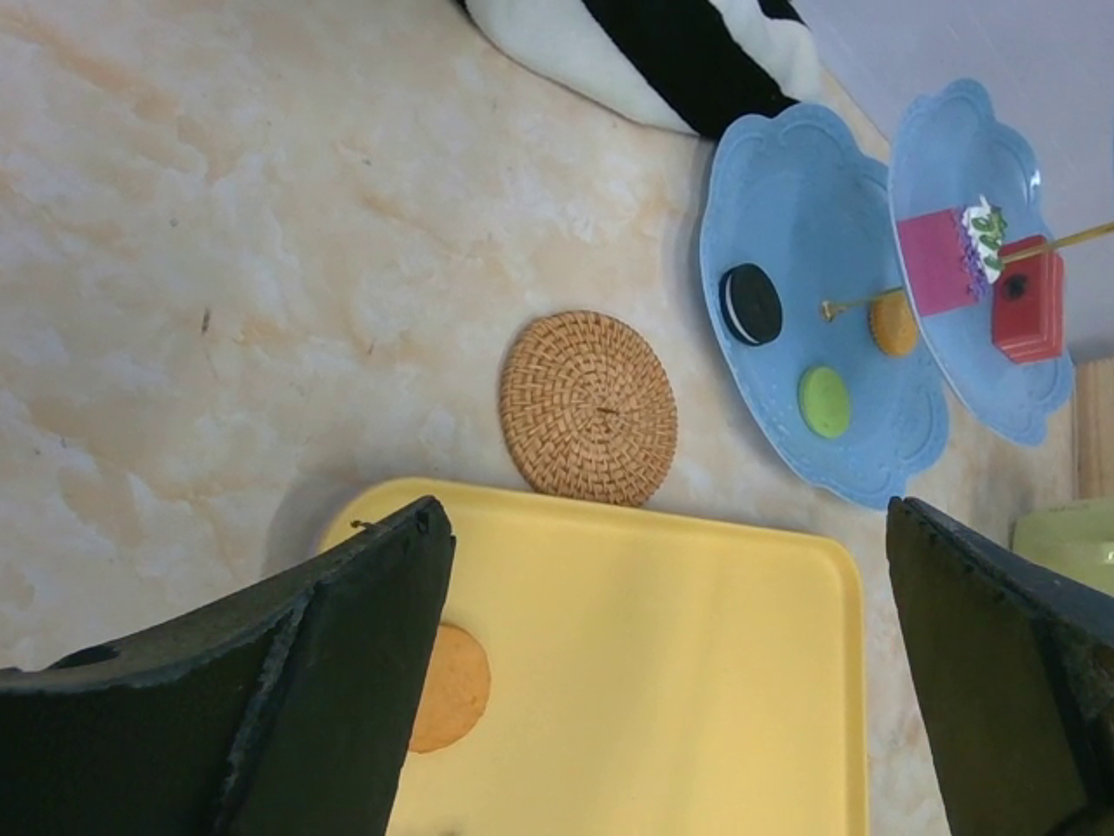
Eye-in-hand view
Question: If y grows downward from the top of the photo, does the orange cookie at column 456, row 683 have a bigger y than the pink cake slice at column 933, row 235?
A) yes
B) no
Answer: A) yes

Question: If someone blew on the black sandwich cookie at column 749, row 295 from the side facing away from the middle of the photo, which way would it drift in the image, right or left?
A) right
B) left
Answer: B) left

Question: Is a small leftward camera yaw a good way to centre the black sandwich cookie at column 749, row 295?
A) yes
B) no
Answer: B) no

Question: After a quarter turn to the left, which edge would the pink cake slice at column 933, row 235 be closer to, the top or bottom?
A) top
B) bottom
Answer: A) top

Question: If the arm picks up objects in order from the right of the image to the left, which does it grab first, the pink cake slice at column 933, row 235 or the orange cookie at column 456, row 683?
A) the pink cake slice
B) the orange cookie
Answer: A) the pink cake slice

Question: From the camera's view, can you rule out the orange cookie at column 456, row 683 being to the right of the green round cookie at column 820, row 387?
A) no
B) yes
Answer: B) yes

